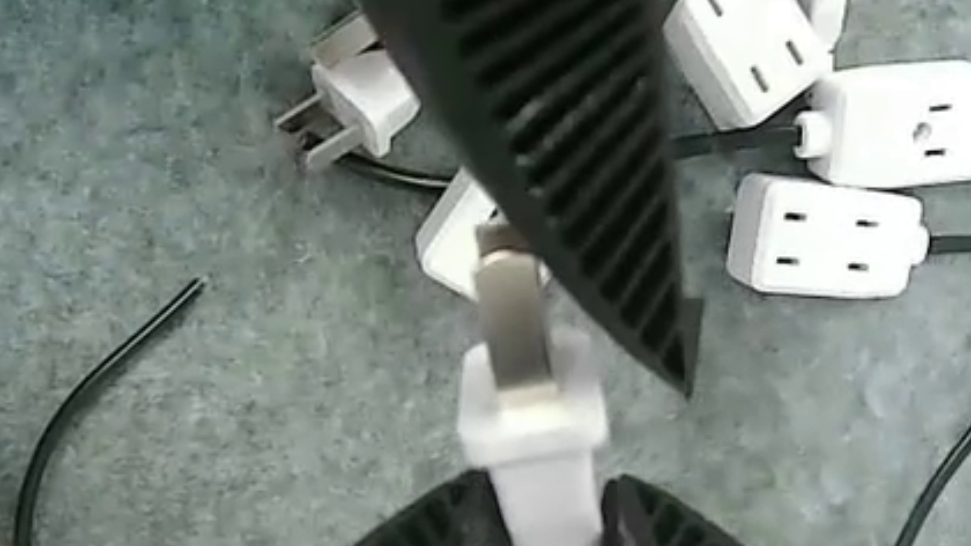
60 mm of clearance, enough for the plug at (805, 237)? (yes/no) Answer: Yes
